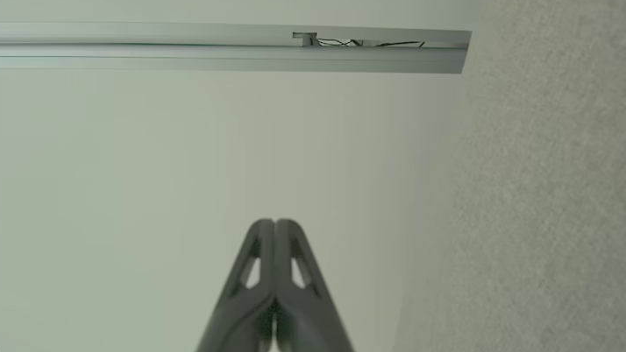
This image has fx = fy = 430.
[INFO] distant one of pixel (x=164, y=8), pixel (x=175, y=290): pixel (x=175, y=290)
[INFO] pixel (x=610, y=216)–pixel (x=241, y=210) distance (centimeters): 66.6
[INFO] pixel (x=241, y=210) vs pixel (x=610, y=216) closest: pixel (x=610, y=216)
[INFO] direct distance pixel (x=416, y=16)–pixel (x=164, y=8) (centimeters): 35.2
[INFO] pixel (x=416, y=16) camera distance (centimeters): 62.6
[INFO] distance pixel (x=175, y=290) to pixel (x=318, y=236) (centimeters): 34.9
